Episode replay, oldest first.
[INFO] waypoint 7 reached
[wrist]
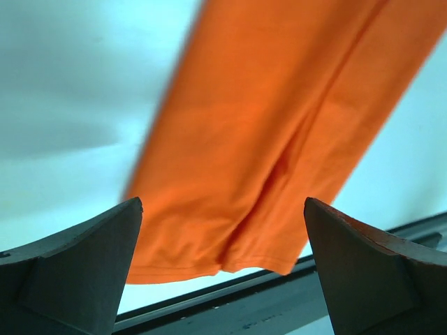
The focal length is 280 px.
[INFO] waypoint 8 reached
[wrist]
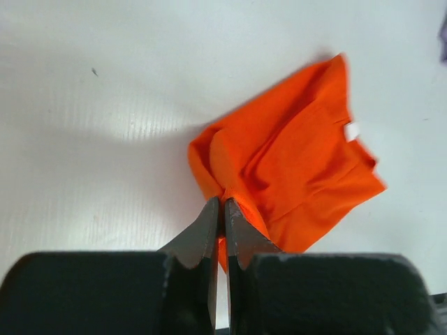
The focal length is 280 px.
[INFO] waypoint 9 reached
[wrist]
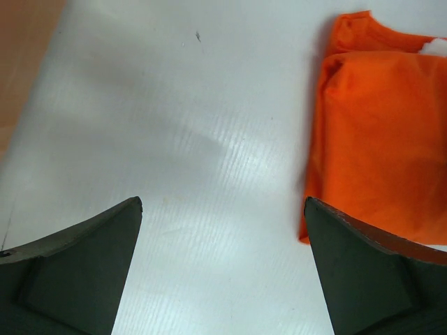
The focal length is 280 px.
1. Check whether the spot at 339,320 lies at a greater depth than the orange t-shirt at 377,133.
Nope.
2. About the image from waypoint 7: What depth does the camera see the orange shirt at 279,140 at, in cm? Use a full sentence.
The distance between the lens and the orange shirt at 279,140 is 22.9cm.
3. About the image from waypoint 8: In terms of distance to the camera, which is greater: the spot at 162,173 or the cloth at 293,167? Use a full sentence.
Between the spot at 162,173 and the cloth at 293,167, the one lying at greater depth is the cloth at 293,167.
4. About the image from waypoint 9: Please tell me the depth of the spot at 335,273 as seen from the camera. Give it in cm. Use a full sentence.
Looking through the camera, the spot at 335,273 is about 10.7cm away.
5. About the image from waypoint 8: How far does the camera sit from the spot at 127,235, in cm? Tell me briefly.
The spot at 127,235 is at a depth of 27.7cm.
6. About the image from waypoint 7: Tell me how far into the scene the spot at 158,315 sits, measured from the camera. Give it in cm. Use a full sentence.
The distance between the lens and the spot at 158,315 is 28.8cm.
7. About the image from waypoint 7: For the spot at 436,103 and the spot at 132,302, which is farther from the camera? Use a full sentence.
Looking at the spot at 436,103 and the spot at 132,302, the one further back is the spot at 436,103.
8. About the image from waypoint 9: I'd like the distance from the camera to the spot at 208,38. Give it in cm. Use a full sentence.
The estimated depth of the spot at 208,38 from the camera is 20.9cm.
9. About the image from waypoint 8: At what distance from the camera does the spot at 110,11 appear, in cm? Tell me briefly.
The spot at 110,11 is at a depth of 23.7cm.
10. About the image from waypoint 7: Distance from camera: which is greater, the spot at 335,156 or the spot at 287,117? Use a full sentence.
Of the spot at 335,156 and the spot at 287,117, the camera is farther from the spot at 335,156.
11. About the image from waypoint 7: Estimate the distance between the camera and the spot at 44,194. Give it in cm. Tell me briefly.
The spot at 44,194 sits 17.6cm from the camera.
